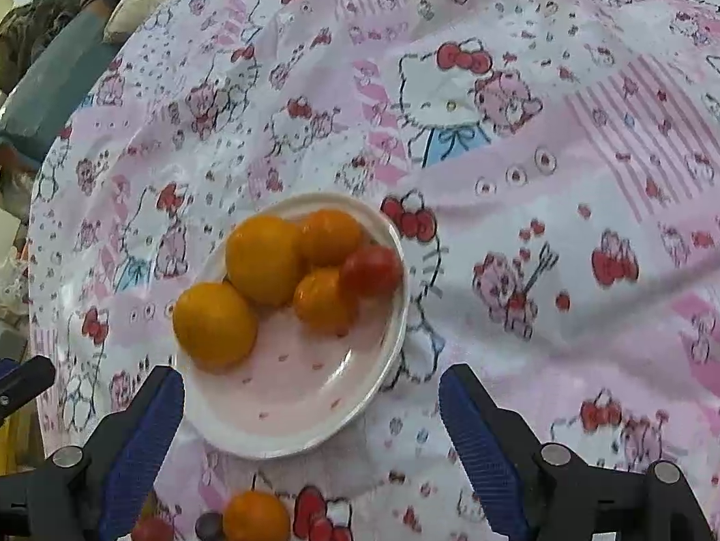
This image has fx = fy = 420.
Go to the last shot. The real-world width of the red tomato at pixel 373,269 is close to 37 mm.
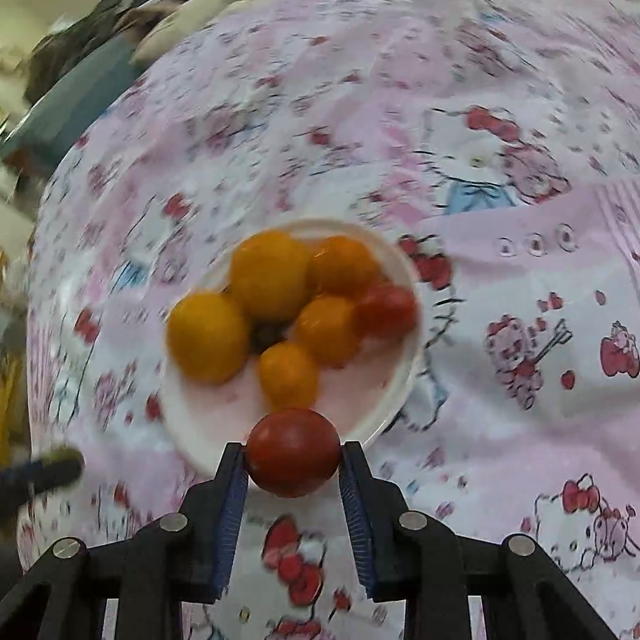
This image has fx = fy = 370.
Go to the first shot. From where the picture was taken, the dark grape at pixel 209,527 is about 242 mm away.
